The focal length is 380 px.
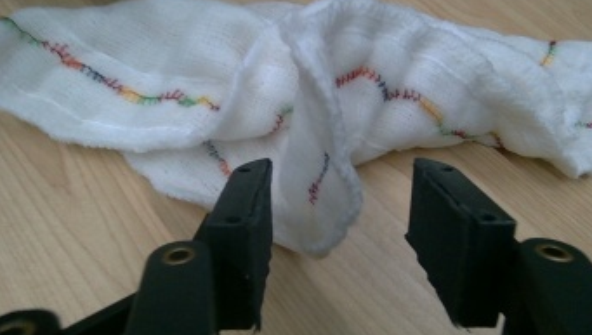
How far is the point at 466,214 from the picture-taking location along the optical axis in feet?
0.234

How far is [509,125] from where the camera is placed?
162 mm

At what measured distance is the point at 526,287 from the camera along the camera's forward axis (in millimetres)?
61

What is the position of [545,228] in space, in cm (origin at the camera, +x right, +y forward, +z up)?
(11.0, 16.1, -2.7)

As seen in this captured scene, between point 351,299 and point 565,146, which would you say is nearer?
point 351,299

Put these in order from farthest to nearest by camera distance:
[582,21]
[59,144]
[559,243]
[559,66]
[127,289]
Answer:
[582,21] > [559,66] > [59,144] > [127,289] > [559,243]

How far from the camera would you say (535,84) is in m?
0.160

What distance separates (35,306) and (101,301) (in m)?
0.021

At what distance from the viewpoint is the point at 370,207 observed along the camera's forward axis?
0.522 feet

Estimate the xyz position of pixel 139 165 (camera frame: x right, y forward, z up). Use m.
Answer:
(-0.063, 0.155, 0.001)

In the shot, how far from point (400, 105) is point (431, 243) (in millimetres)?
78

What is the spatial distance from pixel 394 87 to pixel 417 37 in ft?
0.075

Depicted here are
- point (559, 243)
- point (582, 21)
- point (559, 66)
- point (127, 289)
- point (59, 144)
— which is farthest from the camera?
point (582, 21)

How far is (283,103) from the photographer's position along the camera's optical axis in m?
0.144

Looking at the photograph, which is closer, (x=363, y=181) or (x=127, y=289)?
(x=127, y=289)

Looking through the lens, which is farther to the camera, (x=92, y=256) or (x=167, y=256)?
(x=92, y=256)

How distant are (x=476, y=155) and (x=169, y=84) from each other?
0.472 ft

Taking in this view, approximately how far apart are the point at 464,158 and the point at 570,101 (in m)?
0.066

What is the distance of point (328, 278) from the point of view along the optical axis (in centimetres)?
14.4

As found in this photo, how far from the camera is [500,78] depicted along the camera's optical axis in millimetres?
145

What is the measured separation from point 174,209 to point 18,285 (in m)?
0.057

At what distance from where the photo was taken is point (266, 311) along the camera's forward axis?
0.449 ft

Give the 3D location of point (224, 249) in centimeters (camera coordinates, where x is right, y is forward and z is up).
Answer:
(-1.3, 7.0, -1.5)
